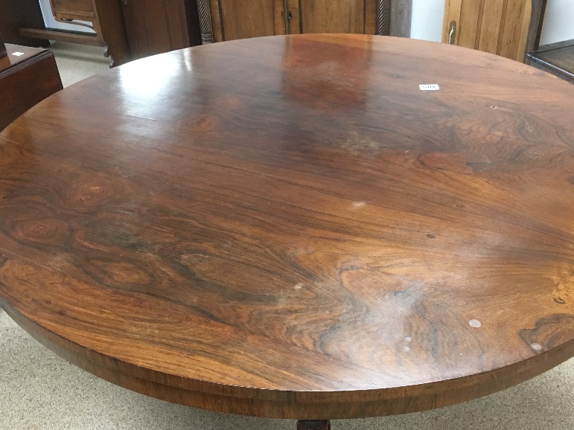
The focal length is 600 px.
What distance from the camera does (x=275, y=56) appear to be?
1527mm

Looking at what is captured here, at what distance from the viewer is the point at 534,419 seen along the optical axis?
1300mm

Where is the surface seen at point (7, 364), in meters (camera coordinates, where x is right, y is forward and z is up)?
(-0.70, 1.53, -0.38)

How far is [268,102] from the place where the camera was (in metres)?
1.29

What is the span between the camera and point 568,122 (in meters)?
1.14

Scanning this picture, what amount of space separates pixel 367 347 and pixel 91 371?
0.34 meters

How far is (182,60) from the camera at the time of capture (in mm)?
1511

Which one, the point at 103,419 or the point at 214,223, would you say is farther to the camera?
the point at 103,419

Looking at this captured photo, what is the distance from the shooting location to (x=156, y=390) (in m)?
0.71

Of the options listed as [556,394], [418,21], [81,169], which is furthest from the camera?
[418,21]

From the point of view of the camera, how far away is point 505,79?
1327mm

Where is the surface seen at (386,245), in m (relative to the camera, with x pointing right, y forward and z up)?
(0.14, 0.85, -0.04)

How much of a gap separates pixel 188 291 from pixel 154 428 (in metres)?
0.69

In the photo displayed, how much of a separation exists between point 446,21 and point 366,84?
134cm

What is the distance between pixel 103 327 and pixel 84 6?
264 centimetres

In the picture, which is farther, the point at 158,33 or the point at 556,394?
the point at 158,33

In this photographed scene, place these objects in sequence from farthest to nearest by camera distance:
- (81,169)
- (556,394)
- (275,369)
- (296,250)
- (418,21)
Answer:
(418,21)
(556,394)
(81,169)
(296,250)
(275,369)

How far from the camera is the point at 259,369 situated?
2.20 ft

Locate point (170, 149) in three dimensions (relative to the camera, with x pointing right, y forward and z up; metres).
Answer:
(-0.21, 1.12, 0.12)

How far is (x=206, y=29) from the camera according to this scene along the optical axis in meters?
2.79

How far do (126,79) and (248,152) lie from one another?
463 mm

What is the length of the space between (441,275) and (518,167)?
34cm

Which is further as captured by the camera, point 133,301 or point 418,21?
point 418,21
